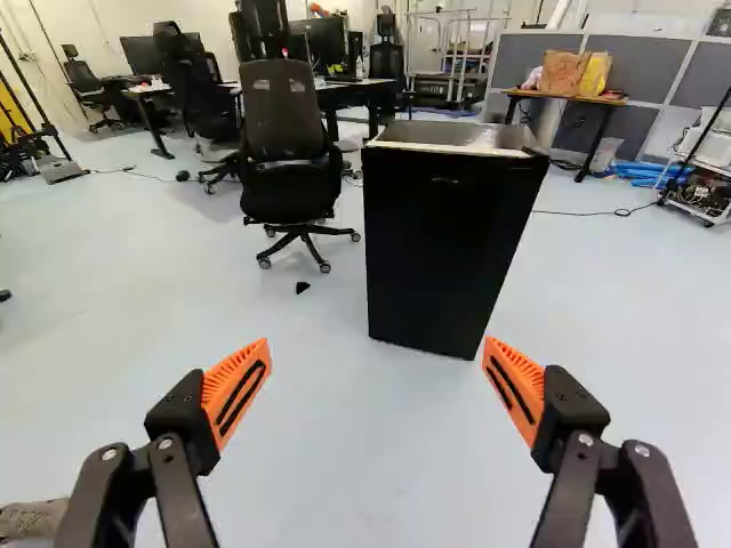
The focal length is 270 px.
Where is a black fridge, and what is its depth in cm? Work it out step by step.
Position in the image: (439, 256)
Endpoints: (365, 215), (516, 248)
Apparent size = √((516 − 365)² + (248 − 215)²) = 155 px
Physical size ≈ 44.9 cm
Depth = focal length × physical size ÷ apparent size = 270 × 44.9 ÷ 155 = 78.2 cm
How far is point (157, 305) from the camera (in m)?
1.385
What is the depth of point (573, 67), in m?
2.191
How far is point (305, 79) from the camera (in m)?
1.230
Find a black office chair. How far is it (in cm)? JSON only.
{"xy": [282, 161], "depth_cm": 144.7}
